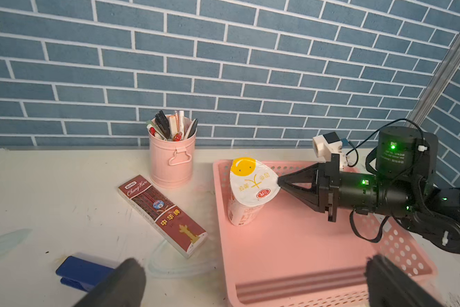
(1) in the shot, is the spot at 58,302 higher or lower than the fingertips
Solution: lower
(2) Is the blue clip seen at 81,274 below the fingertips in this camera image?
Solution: yes
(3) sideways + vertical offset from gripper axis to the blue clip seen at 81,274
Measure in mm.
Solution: left 233 millimeters / down 219 millimeters
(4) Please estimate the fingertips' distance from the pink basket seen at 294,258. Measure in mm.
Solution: 374 millimeters
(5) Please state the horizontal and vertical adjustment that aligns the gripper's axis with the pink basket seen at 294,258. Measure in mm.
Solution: right 75 millimeters / down 298 millimeters
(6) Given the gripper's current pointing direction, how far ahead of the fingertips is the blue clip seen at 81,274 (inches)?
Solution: 5.3 inches
